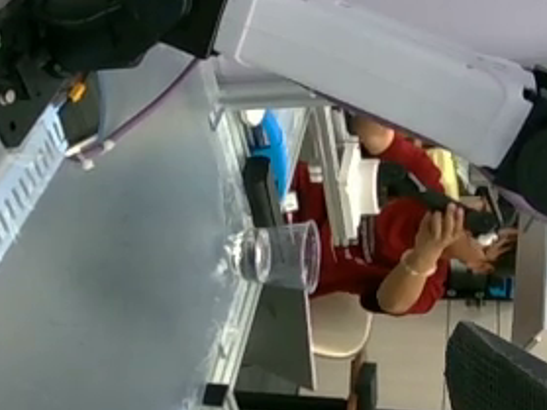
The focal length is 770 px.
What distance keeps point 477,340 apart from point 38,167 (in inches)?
17.71

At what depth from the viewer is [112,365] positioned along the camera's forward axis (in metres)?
0.636

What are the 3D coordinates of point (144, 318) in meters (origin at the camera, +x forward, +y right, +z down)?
(0.699, -0.119, 0.105)

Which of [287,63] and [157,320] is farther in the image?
[157,320]

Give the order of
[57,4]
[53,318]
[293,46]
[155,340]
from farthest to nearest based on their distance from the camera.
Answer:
1. [155,340]
2. [53,318]
3. [57,4]
4. [293,46]

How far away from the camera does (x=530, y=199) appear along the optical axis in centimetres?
46.3

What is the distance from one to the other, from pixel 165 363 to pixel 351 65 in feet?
1.288

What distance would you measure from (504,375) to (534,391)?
0.011 meters

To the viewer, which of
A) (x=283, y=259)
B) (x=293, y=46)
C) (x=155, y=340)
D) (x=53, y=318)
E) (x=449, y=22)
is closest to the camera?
(x=293, y=46)

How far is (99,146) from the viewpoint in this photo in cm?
60.6

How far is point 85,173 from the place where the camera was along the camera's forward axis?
599 mm

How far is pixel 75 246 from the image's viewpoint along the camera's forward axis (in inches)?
22.80

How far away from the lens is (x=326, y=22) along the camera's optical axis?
465mm

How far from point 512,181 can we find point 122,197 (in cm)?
33.4

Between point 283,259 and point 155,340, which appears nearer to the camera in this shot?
point 155,340

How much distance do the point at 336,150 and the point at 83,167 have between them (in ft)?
3.111

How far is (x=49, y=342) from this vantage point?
541 millimetres

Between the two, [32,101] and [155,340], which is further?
[155,340]

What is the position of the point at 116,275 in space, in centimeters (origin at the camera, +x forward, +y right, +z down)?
(64.8, -13.4, 6.0)

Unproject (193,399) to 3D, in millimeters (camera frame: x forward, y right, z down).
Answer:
(810, -86, 207)

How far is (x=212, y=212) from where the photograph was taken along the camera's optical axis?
0.885m

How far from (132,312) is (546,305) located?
0.523 metres

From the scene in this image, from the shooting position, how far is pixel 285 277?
38.28 inches
